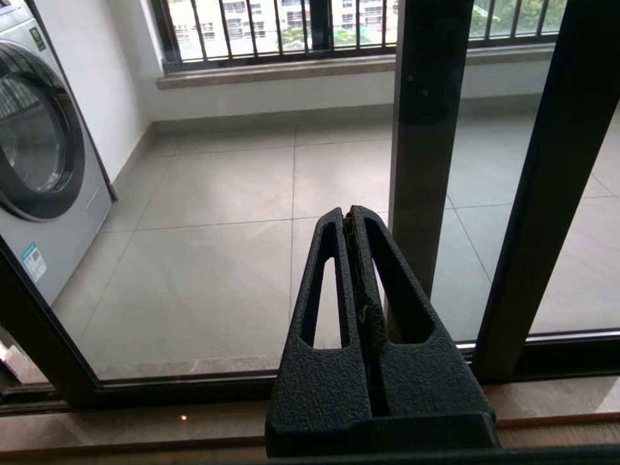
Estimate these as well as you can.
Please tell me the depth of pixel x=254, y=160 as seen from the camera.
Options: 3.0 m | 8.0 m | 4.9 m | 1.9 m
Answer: 1.9 m
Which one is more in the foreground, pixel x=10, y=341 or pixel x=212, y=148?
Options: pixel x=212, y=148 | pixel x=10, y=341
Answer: pixel x=10, y=341
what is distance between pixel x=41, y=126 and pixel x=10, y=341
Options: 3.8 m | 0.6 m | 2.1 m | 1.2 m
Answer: 0.6 m
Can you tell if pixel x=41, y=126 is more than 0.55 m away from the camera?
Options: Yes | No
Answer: Yes
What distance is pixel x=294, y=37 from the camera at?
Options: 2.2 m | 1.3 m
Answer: 2.2 m
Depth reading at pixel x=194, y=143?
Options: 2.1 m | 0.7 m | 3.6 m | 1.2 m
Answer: 2.1 m
